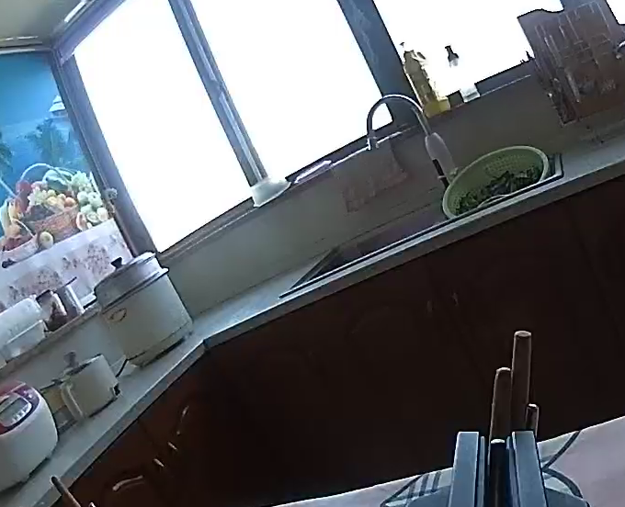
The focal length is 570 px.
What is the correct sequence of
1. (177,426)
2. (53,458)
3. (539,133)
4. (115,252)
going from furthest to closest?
(115,252) → (539,133) → (177,426) → (53,458)

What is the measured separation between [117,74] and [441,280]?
6.036 feet

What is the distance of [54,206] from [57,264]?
0.825 feet

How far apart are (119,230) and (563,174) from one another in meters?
1.920

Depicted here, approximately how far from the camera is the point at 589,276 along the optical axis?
1132mm

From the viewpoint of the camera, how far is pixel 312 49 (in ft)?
6.571

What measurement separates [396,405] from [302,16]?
141.7 centimetres

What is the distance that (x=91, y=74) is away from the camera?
94.95 inches

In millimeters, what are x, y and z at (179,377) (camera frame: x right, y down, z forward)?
(-370, 320, 1477)

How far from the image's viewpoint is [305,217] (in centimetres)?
199.5

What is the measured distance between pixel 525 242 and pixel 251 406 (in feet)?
2.939

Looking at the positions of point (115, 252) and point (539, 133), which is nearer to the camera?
point (539, 133)

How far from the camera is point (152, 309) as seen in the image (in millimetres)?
1740

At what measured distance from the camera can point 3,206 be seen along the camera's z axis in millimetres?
1932

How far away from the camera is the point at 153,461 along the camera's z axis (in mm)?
1277

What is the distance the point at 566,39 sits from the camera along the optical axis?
1.367 m

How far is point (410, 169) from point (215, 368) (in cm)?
85.2

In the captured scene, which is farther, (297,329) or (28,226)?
(28,226)

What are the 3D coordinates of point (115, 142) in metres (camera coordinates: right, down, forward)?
(-0.926, -0.501, 2.456)

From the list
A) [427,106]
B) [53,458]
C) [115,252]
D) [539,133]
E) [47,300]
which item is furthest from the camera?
[115,252]

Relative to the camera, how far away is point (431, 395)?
4.455ft

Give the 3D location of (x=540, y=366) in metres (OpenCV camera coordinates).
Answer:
(0.531, 0.266, 1.232)

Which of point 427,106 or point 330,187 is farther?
point 330,187
